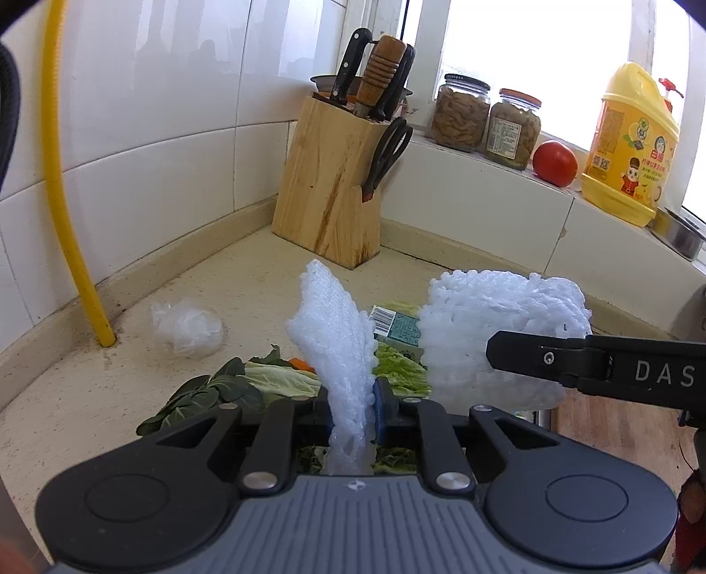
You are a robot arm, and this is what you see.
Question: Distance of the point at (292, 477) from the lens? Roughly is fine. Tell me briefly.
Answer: The point at (292, 477) appears at a camera distance of 6 cm.

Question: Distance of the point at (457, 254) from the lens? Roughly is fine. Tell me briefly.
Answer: The point at (457, 254) appears at a camera distance of 46 cm.

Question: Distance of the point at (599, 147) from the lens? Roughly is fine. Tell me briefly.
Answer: The point at (599, 147) appears at a camera distance of 32 cm.

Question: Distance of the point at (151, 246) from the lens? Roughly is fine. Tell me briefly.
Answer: The point at (151, 246) appears at a camera distance of 33 cm.

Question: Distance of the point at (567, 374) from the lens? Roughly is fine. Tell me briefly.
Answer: The point at (567, 374) appears at a camera distance of 9 cm.

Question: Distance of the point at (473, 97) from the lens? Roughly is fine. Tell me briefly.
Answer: The point at (473, 97) appears at a camera distance of 38 cm.

